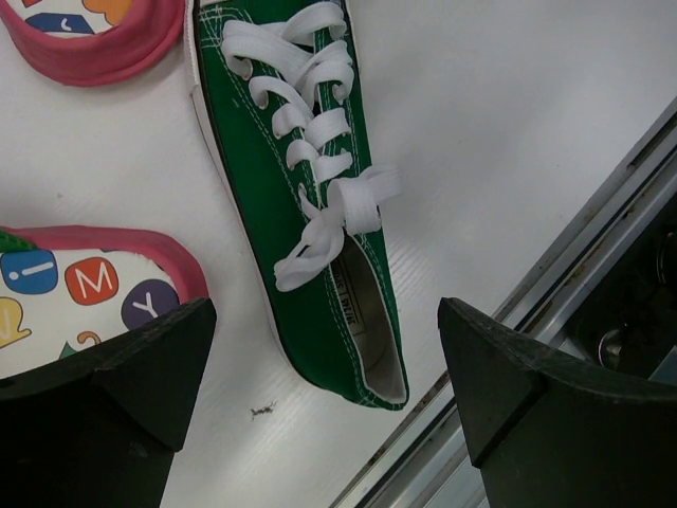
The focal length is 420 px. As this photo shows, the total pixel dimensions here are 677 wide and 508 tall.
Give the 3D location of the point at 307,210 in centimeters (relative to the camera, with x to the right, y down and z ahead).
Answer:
(-1.3, -1.9, 16.2)

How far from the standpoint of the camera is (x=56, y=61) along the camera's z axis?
19.1 cm

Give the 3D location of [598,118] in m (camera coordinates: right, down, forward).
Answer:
(0.181, -0.100, 0.288)

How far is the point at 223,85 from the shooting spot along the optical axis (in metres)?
0.189

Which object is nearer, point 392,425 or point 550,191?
point 392,425

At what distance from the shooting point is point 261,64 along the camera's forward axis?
18.1 centimetres

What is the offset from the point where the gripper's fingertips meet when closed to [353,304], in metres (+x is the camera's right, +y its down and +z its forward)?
(0.011, 0.003, 0.029)

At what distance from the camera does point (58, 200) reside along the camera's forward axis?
0.715ft

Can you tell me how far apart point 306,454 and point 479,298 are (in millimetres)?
145

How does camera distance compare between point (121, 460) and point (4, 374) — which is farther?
point (4, 374)

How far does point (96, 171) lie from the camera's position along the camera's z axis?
22.2cm

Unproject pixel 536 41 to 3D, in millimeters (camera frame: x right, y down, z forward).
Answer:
(133, -148, 278)

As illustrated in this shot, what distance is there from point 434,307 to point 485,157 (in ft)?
0.340

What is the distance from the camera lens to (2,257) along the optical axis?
0.179m

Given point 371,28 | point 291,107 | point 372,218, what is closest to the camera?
point 372,218

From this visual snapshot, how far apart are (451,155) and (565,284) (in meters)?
0.125

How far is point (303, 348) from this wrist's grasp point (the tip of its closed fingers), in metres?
0.052

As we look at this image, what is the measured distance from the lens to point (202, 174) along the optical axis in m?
0.233

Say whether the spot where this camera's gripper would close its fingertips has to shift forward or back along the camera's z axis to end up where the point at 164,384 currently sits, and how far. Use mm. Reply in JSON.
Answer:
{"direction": "back", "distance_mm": 42}

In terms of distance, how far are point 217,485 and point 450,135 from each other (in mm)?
253

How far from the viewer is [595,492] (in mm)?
63

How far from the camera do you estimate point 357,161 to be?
17.9 cm

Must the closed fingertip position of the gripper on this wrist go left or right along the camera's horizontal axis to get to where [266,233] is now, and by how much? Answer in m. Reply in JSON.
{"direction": "left", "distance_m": 0.029}

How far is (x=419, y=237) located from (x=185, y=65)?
16.9 cm

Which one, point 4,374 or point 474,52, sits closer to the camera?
point 4,374

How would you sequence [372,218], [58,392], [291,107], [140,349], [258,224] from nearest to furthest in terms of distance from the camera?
[58,392], [140,349], [372,218], [291,107], [258,224]

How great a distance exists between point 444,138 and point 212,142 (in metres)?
0.143
